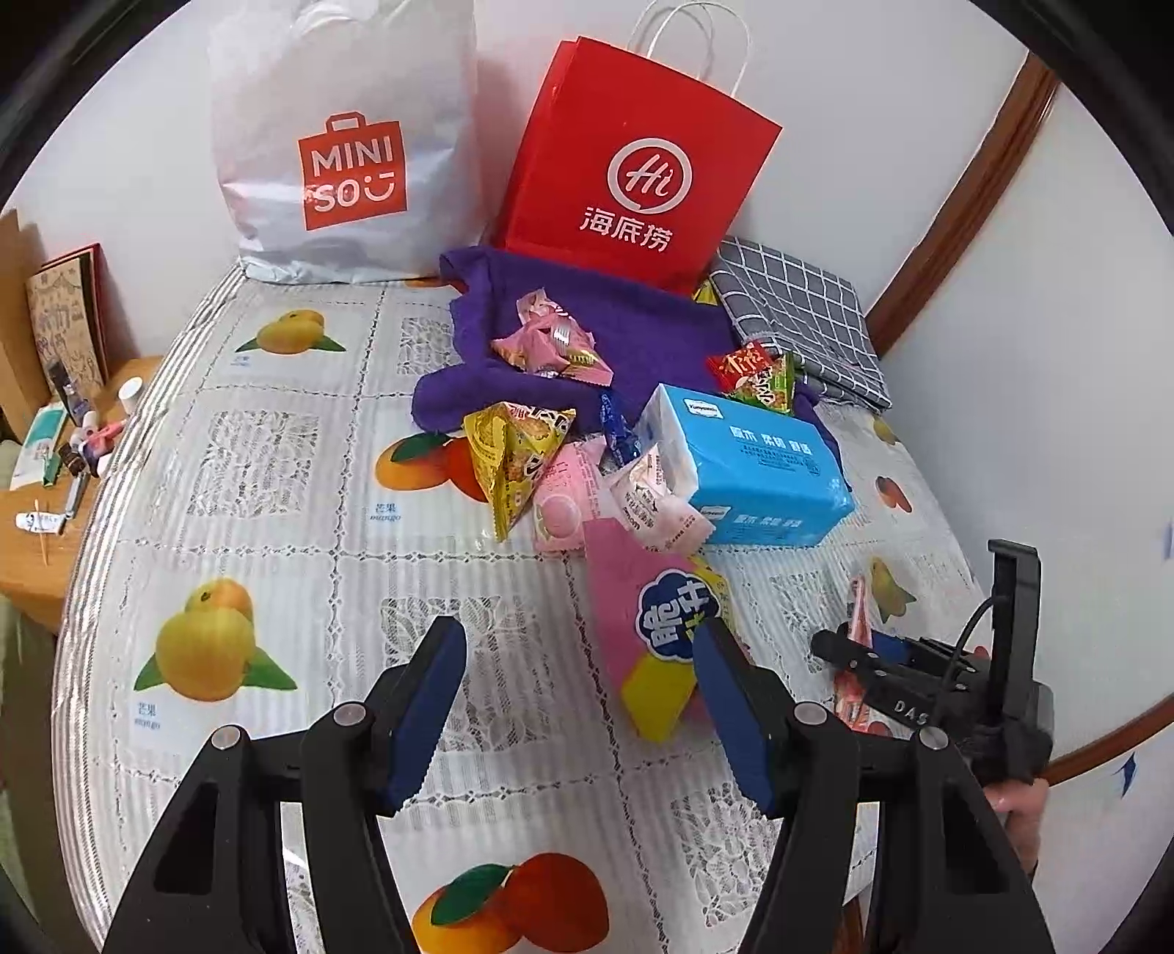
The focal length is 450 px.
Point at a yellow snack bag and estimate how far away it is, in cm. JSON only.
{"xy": [515, 442], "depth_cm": 22.1}
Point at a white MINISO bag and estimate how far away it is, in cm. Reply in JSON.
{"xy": [323, 166], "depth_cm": 24.1}
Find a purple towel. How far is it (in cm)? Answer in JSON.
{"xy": [654, 336], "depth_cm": 43.6}
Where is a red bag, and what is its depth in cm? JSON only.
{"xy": [637, 164], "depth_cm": 32.9}
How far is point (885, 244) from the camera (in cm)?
54.1
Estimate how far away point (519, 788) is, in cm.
16.9
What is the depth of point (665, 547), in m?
0.247
